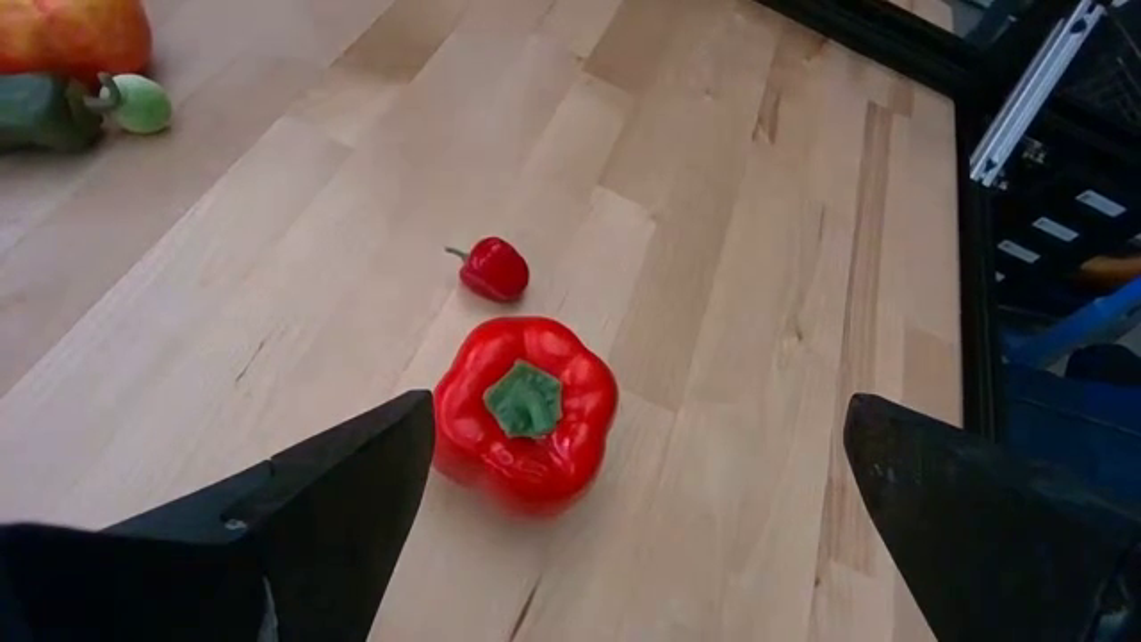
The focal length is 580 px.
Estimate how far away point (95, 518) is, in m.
0.228
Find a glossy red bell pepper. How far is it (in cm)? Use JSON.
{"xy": [526, 402], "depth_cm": 21.5}
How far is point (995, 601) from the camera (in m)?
0.071
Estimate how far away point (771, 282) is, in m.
0.380
